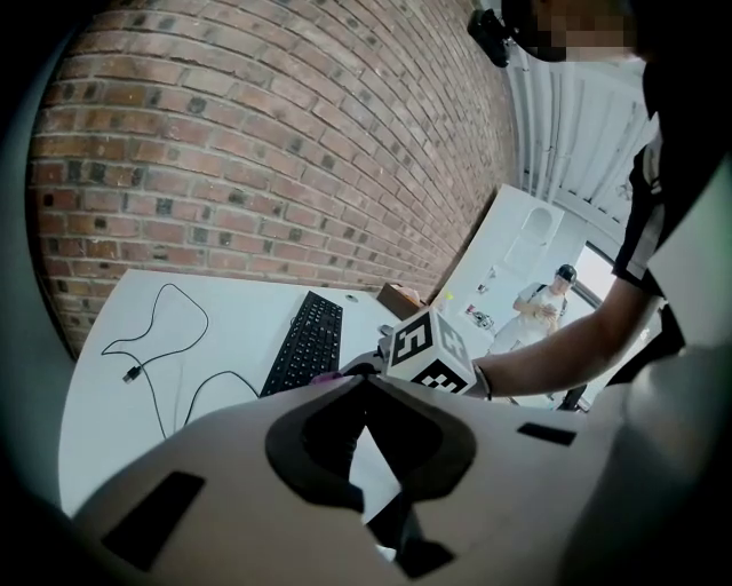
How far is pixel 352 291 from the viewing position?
77.6cm

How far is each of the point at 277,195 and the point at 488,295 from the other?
210.4 centimetres

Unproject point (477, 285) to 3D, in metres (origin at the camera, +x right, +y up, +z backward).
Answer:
(0.926, 0.048, -1.278)

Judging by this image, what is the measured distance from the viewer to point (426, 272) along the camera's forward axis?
3.989ft

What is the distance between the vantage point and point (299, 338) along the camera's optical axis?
1.140ft

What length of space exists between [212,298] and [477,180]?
1.517m

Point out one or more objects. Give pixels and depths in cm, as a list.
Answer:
- keyboard (300, 345): 33.1 cm

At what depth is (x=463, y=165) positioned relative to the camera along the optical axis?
2.531 ft

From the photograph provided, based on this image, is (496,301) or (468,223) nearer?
(468,223)

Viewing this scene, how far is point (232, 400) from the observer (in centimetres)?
19.8

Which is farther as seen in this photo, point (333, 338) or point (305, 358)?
point (333, 338)

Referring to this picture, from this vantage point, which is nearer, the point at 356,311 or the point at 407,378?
the point at 407,378

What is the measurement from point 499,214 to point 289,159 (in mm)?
1541

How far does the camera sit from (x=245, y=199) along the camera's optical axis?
1.168ft

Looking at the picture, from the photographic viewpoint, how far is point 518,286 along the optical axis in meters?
1.488

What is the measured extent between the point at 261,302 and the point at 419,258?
899mm

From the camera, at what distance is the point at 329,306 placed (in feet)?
1.742

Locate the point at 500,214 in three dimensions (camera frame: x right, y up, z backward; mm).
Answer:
(1108, 632, -1135)
